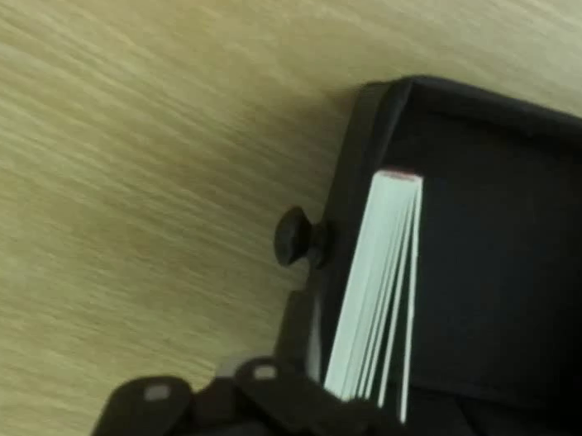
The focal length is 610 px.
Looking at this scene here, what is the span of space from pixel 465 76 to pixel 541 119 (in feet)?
0.21

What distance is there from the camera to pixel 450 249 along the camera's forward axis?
272mm

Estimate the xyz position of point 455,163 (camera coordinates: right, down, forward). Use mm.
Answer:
(73, -24, 264)

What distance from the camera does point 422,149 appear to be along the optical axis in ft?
0.86

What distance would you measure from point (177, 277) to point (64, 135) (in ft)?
0.24

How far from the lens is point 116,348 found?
27.3cm

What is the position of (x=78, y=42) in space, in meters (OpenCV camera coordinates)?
(-0.081, -0.068, 0.251)

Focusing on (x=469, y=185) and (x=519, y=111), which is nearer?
(x=519, y=111)

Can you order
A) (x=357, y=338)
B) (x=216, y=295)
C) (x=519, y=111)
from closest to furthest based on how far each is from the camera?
1. (x=357, y=338)
2. (x=519, y=111)
3. (x=216, y=295)

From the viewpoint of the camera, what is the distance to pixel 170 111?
258 millimetres

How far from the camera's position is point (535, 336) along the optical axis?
0.28 m

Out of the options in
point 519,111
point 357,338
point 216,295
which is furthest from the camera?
point 216,295

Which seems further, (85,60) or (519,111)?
(85,60)

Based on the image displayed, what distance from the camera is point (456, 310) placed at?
0.28m

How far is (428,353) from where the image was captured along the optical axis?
28.0 cm

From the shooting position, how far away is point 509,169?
266 millimetres

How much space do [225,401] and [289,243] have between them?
11.8 centimetres

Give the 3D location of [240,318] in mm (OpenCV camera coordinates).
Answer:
(-22, 45, 275)

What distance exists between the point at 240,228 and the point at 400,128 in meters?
0.08

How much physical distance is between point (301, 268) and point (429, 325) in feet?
0.22

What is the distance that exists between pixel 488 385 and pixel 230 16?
0.20m

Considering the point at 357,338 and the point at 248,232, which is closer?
the point at 357,338

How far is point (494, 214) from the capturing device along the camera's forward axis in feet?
0.89
